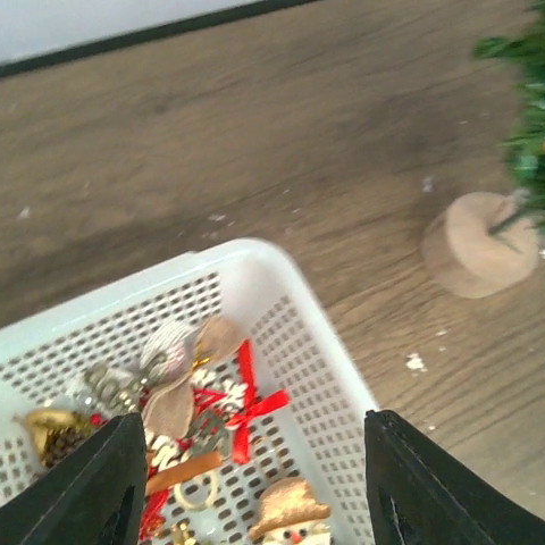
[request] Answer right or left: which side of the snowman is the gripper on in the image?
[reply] left
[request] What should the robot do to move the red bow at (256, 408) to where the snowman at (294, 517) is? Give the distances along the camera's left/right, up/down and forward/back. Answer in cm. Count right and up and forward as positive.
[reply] [2.9, -7.5, -3.3]
